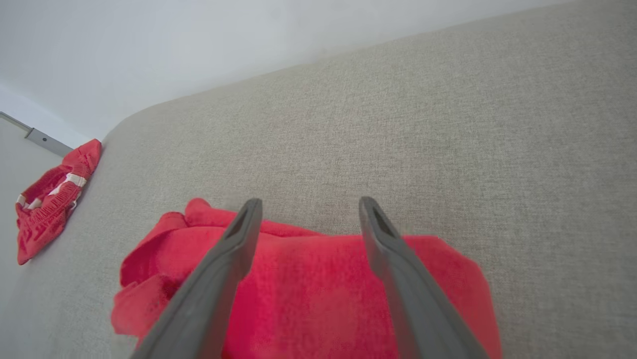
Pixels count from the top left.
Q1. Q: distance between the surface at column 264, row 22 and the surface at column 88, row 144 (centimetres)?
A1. 40.2 cm

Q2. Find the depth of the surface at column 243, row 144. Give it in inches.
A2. 10.1 in

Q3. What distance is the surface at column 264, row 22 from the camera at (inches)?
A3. 16.4 in

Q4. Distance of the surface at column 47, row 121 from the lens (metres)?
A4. 0.829 m

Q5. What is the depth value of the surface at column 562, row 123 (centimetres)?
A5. 14.3 cm

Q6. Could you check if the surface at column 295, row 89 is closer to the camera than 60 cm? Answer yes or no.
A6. Yes

